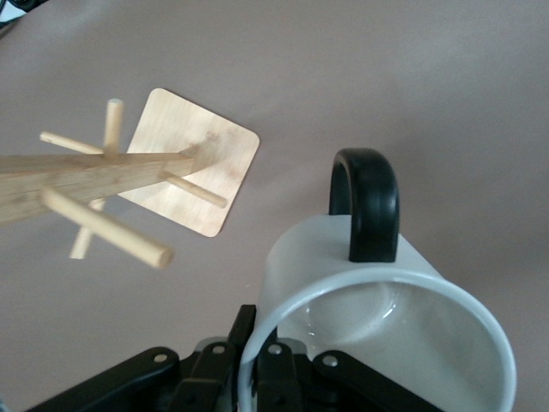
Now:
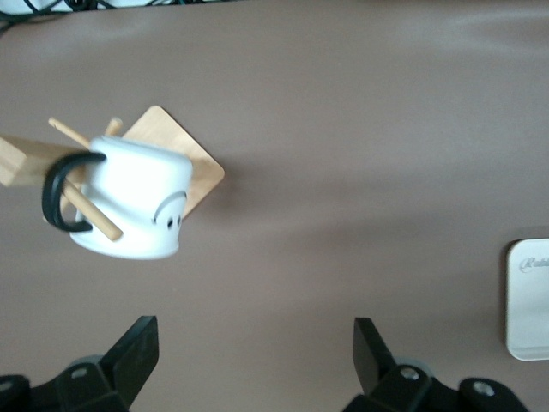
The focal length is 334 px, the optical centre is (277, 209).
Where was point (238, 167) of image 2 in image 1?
[271, 126]
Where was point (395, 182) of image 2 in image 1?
[462, 79]
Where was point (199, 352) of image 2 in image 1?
hidden
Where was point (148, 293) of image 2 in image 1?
[221, 296]
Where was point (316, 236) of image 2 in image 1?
hidden
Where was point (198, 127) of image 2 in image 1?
[211, 96]
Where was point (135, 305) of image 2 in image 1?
[212, 313]
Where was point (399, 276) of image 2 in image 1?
[497, 190]
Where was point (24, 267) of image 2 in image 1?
[87, 309]
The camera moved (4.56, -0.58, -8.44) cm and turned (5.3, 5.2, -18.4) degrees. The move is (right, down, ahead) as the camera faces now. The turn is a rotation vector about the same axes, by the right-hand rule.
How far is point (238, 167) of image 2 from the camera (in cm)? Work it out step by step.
Match in image 1: (271, 126)
Lens distortion: small
Without the rotation = (271, 126) rotated by (-5.3, -5.2, 18.4) degrees = (263, 155)
Shift in x = 263 - 238 = 25 px
Pixels from centre = 263 - 277 = -14 px
Depth = (focal length * move right - pixels from centre * move ahead) / shift = (334 * 4.56 - (-14) * (-8.44)) / 25 = (1523.04 - 118.16) / 25 = 1404.88 / 25 = 56.2 cm
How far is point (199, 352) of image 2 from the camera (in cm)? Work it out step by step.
Match in image 1: hidden, so can't triangulate
Depth by eye ~ 57.9 cm
